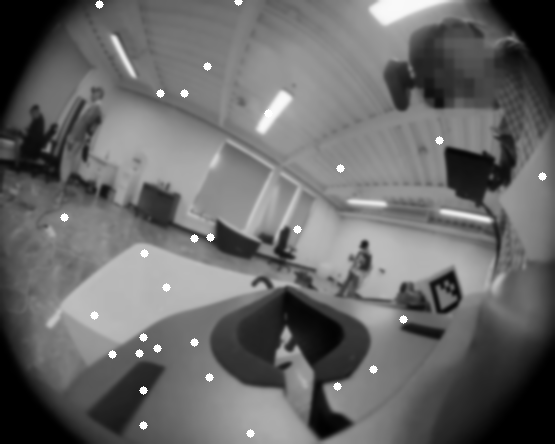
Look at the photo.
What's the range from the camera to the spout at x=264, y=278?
0.52 m.
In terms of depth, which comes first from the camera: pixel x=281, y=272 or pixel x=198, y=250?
Pixel x=198, y=250.
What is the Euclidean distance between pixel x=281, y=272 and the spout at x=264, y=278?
3.20 m.
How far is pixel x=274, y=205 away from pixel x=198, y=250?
2.62 m.
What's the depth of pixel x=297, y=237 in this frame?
4.79 m.
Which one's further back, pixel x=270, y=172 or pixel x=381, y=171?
Pixel x=270, y=172.
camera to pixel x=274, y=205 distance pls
4.27 m.
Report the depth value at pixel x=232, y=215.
3.78 m.
